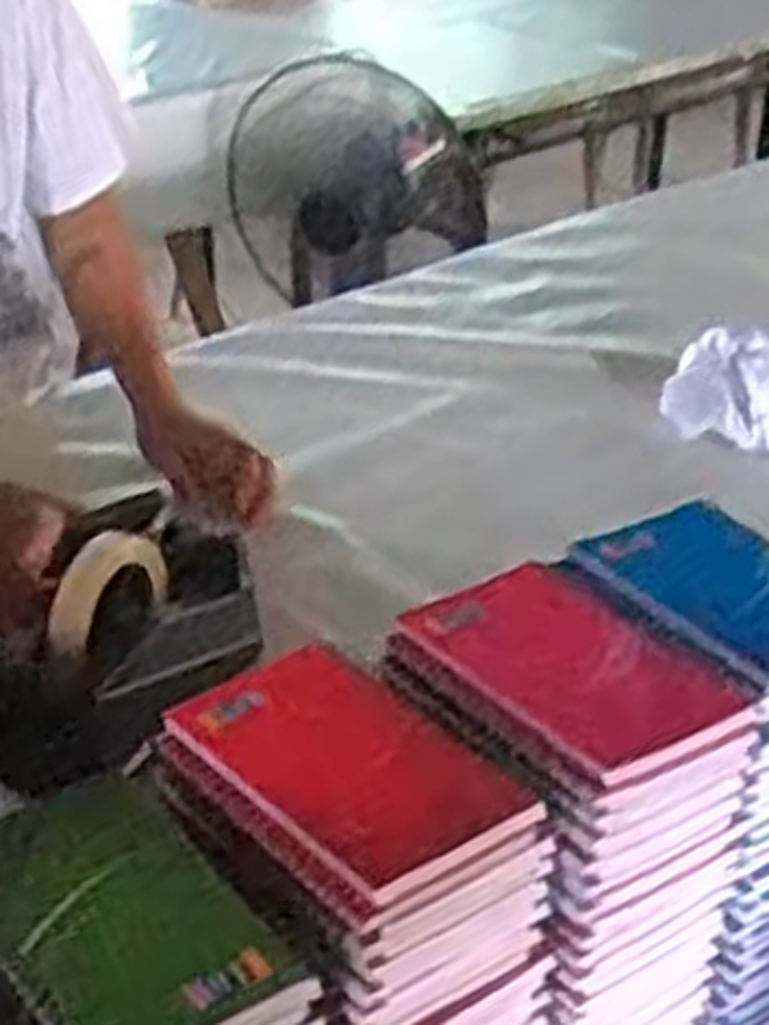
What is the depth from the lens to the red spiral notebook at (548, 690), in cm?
67.0
